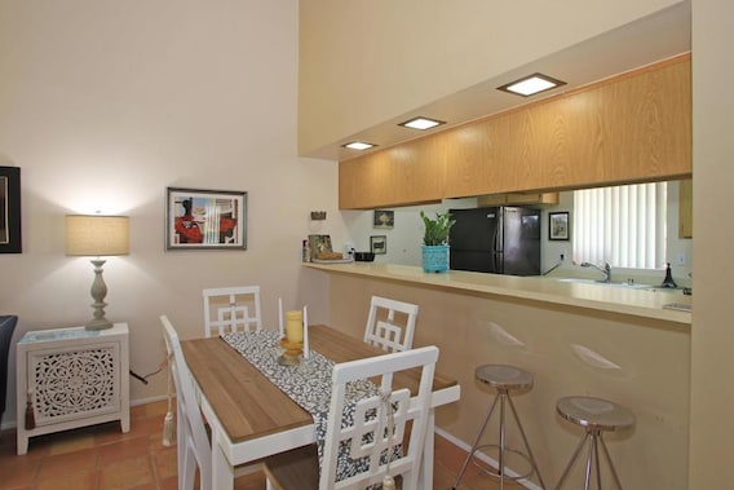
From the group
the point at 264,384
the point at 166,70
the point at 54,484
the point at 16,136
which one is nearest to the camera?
the point at 264,384

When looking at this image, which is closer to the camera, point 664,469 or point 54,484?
point 664,469

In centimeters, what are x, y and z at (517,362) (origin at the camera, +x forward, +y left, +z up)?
(235, -83, -65)

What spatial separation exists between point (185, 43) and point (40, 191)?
5.24 ft

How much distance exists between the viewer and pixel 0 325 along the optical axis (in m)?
2.43

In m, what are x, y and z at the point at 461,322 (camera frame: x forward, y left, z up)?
(2.69, -0.61, -0.50)

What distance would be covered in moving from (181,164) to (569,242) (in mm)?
4030

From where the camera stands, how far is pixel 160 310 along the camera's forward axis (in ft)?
10.8

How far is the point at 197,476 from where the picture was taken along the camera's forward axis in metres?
2.26

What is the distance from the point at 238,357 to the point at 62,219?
1904mm

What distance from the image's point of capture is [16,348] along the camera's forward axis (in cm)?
265

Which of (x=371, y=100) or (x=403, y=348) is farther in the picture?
(x=371, y=100)

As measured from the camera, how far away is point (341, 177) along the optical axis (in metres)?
4.13

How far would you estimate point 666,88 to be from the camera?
1.82m

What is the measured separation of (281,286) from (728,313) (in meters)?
3.18

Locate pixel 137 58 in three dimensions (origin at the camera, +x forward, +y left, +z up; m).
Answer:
(3.14, 1.80, 1.46)

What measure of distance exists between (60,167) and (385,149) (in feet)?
8.07

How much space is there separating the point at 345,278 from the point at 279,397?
2290mm

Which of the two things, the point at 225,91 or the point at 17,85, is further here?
the point at 225,91

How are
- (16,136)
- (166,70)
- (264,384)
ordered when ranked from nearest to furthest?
(264,384)
(16,136)
(166,70)

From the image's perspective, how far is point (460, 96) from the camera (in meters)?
2.24

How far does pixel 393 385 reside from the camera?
1.70m

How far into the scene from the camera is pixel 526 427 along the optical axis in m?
2.31
